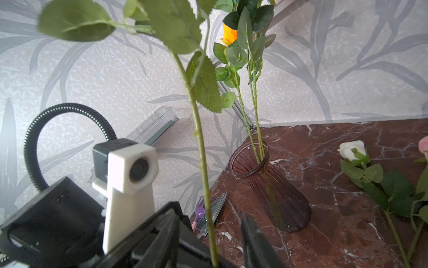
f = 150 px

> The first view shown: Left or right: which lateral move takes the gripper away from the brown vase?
left
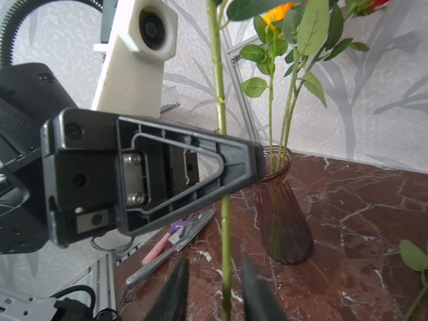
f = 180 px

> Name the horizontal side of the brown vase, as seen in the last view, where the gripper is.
left
